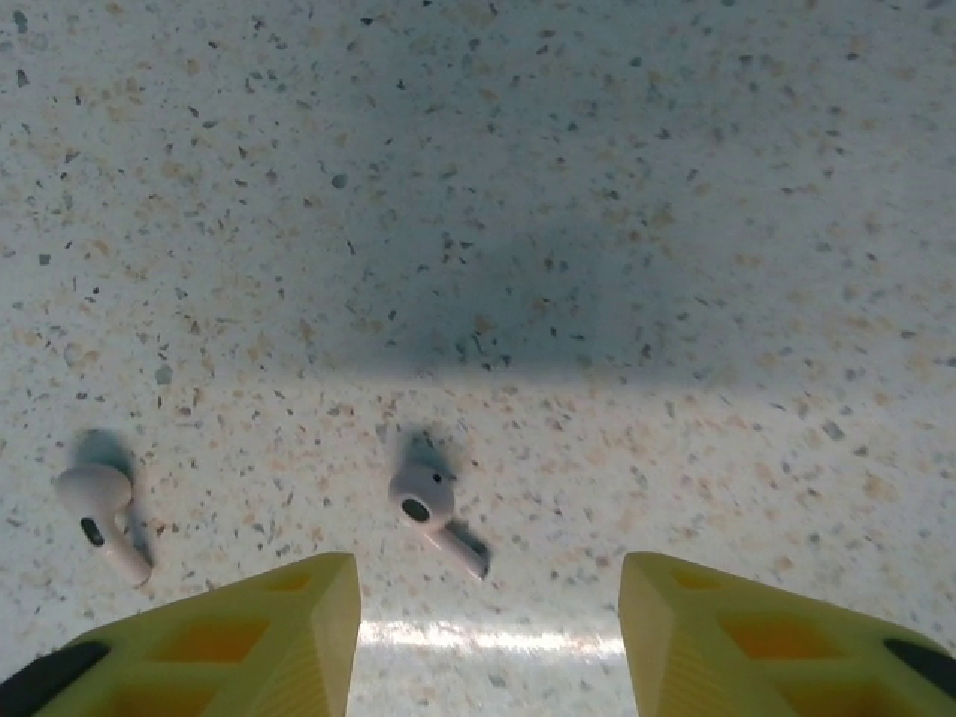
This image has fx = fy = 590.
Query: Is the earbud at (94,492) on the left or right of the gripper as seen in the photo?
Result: left
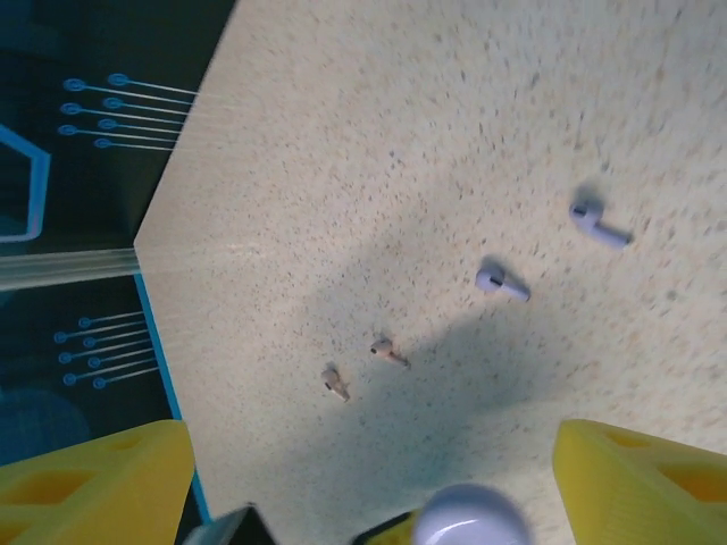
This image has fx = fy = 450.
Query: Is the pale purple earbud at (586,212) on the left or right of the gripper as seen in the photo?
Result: right
